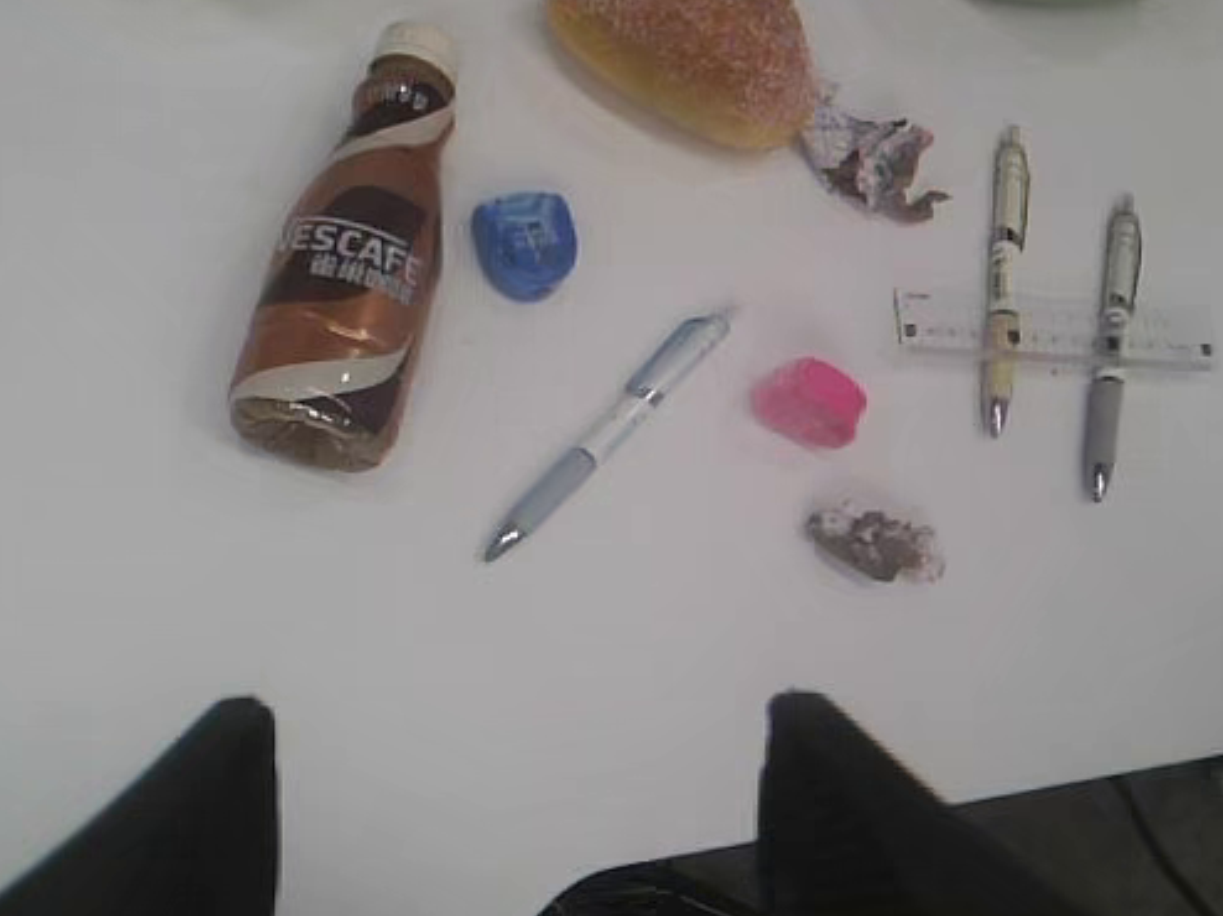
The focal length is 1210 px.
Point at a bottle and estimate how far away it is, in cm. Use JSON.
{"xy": [342, 285], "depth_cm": 39.4}
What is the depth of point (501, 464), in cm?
45.4
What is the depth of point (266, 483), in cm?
43.0
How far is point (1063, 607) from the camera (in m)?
0.502
